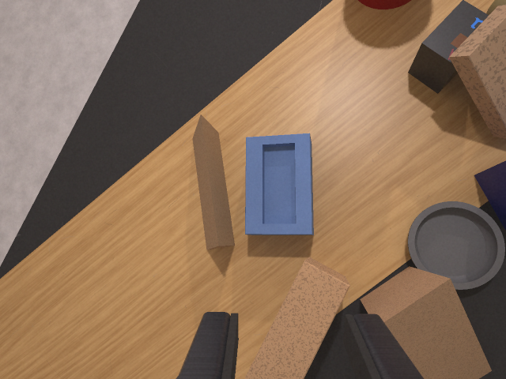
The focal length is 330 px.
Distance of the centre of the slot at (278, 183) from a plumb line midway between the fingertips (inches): 3.0
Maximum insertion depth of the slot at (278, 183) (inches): 0.3
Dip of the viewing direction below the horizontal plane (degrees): 75
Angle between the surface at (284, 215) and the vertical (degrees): 90
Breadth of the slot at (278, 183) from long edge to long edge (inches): 1.0
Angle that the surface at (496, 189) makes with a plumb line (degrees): 0
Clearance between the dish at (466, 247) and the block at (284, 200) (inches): 2.8
